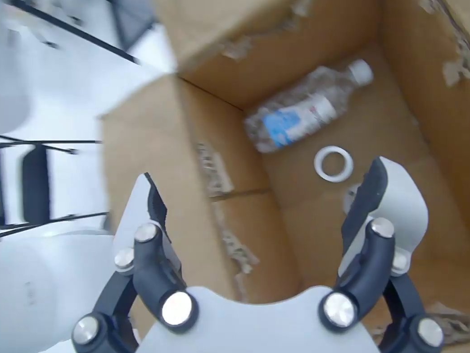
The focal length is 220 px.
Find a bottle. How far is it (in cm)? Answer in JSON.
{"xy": [291, 116], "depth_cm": 29.0}
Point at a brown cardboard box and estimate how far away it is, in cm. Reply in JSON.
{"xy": [452, 8], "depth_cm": 13.0}
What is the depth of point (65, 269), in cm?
40.0
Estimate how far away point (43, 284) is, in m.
0.359
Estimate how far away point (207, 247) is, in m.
0.202
